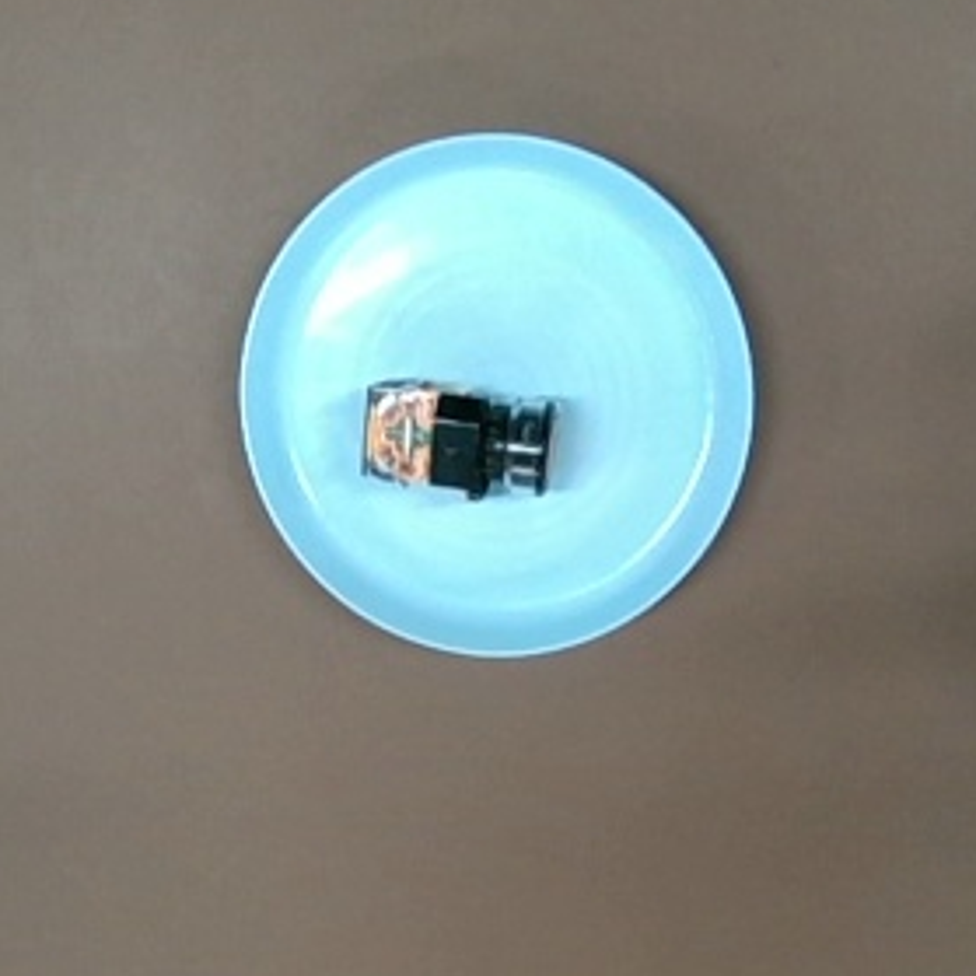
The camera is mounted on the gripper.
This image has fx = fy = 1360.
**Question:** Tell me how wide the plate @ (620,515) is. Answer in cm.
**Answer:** 18.6 cm

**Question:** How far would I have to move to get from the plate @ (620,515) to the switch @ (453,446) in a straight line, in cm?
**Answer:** 7.2 cm

